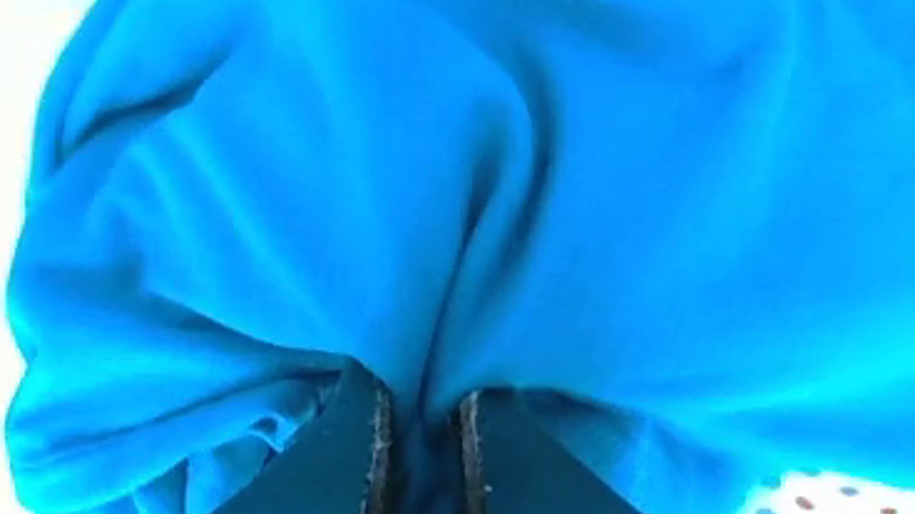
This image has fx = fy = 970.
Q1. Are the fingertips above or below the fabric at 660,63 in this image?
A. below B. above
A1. A. below

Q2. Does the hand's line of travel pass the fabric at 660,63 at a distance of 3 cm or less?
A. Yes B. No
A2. B. No

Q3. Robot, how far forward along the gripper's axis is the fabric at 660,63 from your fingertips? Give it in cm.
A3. 2.3 cm

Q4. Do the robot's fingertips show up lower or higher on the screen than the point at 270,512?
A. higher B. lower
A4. A. higher

